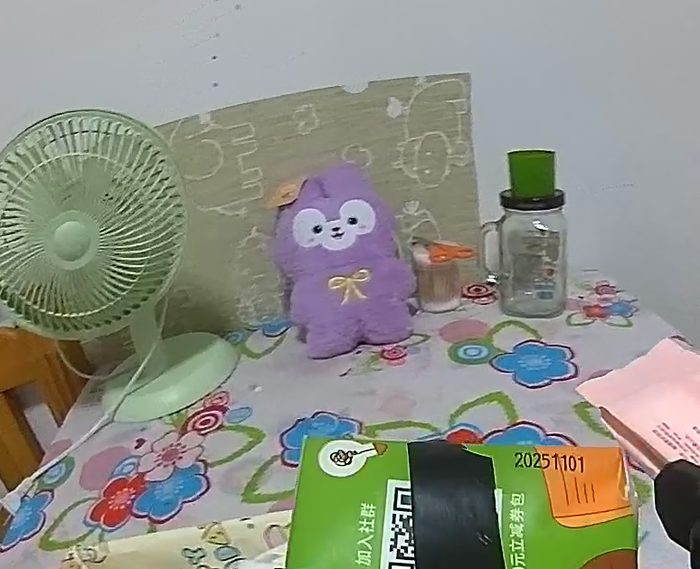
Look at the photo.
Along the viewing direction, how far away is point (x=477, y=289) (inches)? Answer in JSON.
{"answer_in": 28.1}
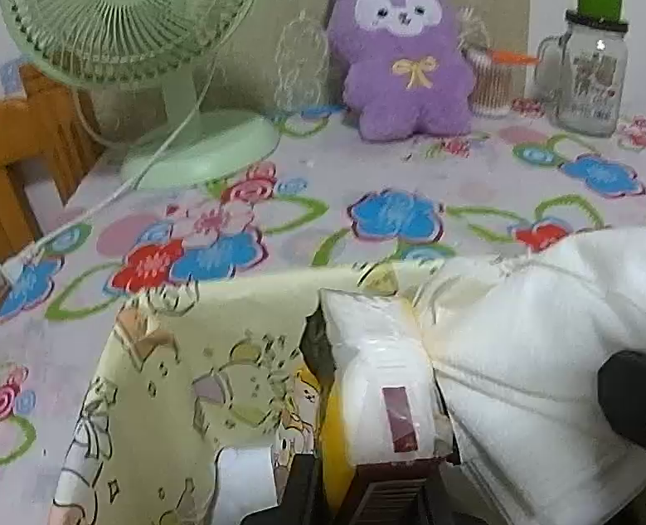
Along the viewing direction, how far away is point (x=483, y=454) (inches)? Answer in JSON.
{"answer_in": 4.3}
